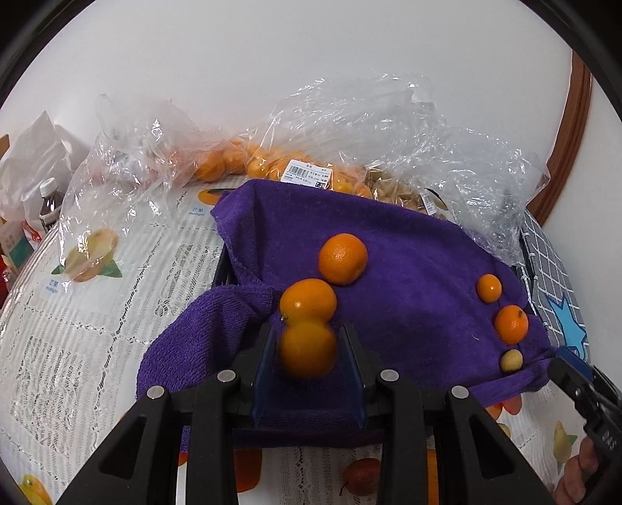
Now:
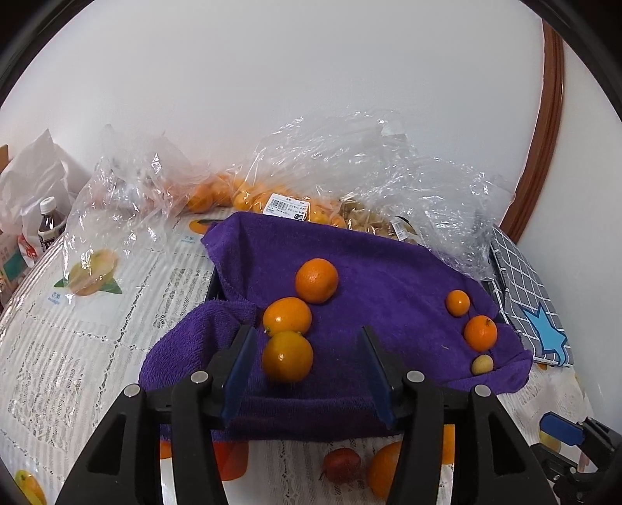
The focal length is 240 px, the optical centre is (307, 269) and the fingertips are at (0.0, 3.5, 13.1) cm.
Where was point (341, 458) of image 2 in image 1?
[364, 471]
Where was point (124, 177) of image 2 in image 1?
[123, 148]
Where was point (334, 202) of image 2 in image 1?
[359, 170]
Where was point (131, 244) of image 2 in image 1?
[130, 220]
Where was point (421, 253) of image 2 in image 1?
[451, 230]
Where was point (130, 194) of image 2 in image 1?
[131, 166]
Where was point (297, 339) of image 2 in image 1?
[318, 328]
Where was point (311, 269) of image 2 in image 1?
[337, 245]
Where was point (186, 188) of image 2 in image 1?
[192, 155]
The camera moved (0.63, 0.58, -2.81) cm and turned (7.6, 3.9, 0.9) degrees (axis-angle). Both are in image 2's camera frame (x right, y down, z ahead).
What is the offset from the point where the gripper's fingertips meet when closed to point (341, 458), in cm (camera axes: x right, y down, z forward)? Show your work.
In image 1: (364, 471)
Lens distortion: too large to triangulate
Depth ≈ 10.3 cm
Right of the camera ≈ 1.9 cm
Down from the camera ≈ 10.6 cm
Offset = (right, down, depth) - fingertips = (1.9, 10.6, 10.3) - (0.0, 3.5, 13.1) = (1.9, 7.1, -2.8) cm
If I closed now, would that point be between the fingertips? no
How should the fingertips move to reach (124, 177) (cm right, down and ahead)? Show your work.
In image 1: (123, 148)
Lens distortion: too large to triangulate
Depth ≈ 20.1 cm
Right of the camera ≈ -21.2 cm
Down from the camera ≈ -10.7 cm
Offset = (right, down, depth) - fingertips = (-21.2, -10.7, 20.1) - (0.0, 3.5, 13.1) = (-21.2, -14.2, 7.0) cm
If I closed now, would that point be between the fingertips? no
